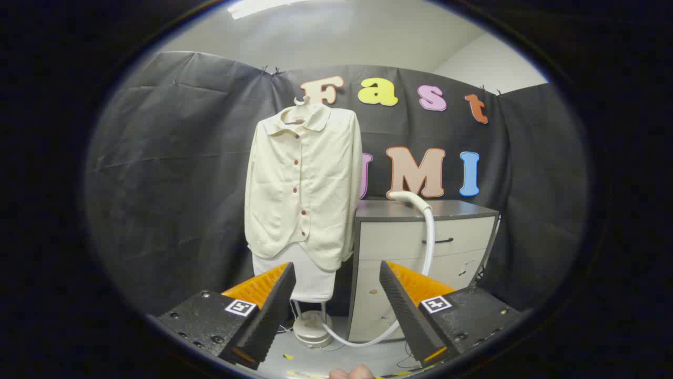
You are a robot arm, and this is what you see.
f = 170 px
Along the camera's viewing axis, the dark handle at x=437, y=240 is 0.463 m out.
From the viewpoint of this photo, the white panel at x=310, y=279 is 0.542 m away.
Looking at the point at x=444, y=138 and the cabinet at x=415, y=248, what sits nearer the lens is the cabinet at x=415, y=248.
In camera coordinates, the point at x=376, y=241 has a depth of 0.490 m.
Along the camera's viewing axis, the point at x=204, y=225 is 0.555 m out.
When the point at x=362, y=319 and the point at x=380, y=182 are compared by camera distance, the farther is the point at x=380, y=182.
